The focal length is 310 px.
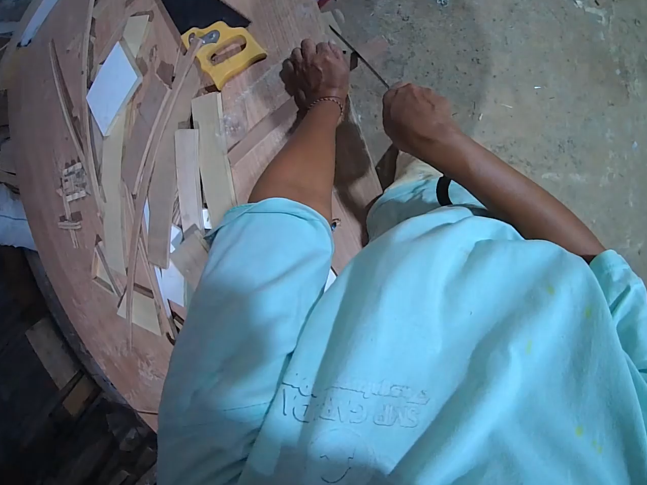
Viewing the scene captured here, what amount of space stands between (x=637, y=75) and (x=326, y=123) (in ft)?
5.125

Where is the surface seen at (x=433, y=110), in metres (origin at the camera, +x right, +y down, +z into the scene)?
(0.102, -0.128, 0.268)

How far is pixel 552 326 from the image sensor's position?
0.156m

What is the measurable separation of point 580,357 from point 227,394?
20.6 centimetres

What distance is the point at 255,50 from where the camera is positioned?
413 millimetres

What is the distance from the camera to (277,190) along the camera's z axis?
0.253 meters

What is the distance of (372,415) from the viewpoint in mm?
137

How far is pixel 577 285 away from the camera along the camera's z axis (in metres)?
0.167

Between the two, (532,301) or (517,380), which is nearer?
(517,380)

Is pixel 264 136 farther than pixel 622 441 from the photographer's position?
Yes

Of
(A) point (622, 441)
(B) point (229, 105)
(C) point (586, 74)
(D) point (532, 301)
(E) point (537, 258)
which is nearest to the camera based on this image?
(A) point (622, 441)

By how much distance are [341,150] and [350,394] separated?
384mm

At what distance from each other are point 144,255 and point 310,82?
50.1cm

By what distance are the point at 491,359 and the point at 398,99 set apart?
0.843 feet

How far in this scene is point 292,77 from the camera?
424mm

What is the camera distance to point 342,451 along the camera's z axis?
0.123 m

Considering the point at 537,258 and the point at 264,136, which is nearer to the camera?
the point at 537,258

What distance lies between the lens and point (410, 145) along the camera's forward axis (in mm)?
273

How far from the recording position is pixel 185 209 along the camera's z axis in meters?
0.535

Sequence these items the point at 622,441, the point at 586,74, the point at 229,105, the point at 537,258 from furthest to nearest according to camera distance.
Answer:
the point at 586,74 > the point at 229,105 > the point at 537,258 > the point at 622,441

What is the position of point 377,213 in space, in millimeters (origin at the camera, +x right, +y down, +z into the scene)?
(76, -41, 436)

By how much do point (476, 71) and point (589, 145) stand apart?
1.987 ft

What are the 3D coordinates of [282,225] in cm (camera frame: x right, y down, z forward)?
(-2.9, -1.2, 21.9)
